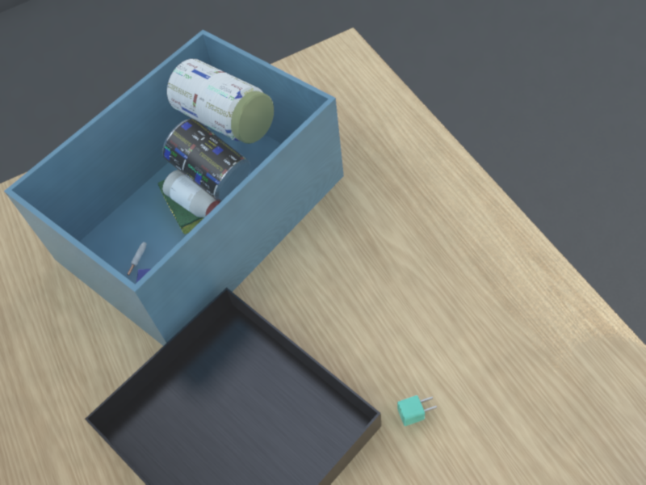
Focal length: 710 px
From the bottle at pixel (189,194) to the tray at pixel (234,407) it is 31.8cm.
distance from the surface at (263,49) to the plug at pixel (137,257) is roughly 172.6cm
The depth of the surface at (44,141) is 245.8cm.
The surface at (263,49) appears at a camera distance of 262.1cm.
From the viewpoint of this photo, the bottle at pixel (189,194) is 104.0cm away.
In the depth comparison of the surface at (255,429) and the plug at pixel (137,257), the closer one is the surface at (255,429).
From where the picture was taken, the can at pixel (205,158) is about 99.7cm away.
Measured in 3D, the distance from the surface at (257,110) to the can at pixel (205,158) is 10.1cm.
